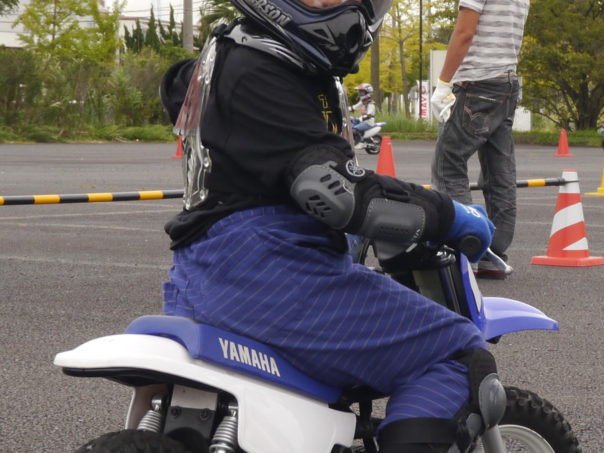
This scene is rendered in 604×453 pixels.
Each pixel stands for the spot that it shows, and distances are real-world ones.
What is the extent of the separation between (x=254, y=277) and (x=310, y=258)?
4.7 inches

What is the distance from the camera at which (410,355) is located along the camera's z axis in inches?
118

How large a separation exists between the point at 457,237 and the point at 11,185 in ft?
52.6

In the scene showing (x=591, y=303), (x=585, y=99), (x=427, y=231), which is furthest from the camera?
(x=585, y=99)

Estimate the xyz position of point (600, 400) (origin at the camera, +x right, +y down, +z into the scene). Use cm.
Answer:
(115, 67, 555)

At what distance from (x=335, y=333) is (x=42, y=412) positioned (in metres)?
2.79

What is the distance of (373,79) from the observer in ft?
168

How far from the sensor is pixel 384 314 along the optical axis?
299 cm

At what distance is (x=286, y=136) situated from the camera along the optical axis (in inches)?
114

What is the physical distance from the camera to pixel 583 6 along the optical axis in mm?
38500

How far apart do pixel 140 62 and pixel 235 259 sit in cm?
4193

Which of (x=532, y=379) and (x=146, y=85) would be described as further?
(x=146, y=85)

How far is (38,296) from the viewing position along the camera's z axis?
343 inches

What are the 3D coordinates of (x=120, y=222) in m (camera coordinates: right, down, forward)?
(-1.71, -0.04, 14.07)

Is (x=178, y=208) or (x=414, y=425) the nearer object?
(x=414, y=425)

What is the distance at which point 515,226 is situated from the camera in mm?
10385

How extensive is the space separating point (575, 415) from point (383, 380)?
2.47 meters

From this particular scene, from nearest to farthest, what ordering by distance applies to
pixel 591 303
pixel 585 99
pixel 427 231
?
pixel 427 231 < pixel 591 303 < pixel 585 99

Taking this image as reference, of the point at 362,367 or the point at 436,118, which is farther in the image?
the point at 436,118

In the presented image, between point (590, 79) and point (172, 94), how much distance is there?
118 feet

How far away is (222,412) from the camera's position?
2919mm

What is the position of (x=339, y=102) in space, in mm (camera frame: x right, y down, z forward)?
(80, -265, 3109)

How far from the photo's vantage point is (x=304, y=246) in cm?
298
